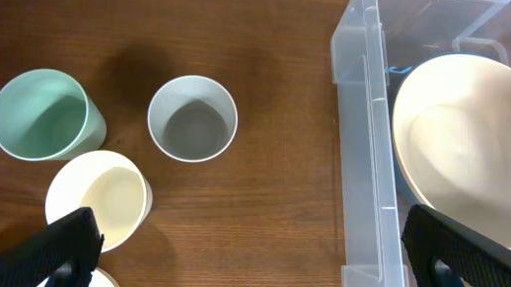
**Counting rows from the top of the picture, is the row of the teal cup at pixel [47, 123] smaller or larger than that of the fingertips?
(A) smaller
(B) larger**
A

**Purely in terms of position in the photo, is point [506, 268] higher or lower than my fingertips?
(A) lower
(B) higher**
A

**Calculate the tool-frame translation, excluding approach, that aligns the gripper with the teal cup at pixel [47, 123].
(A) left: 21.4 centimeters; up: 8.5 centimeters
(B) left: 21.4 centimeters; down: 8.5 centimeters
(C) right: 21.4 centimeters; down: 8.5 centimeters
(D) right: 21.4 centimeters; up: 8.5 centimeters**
B

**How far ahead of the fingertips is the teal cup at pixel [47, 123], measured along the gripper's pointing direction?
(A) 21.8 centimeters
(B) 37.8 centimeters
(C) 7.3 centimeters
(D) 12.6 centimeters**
A

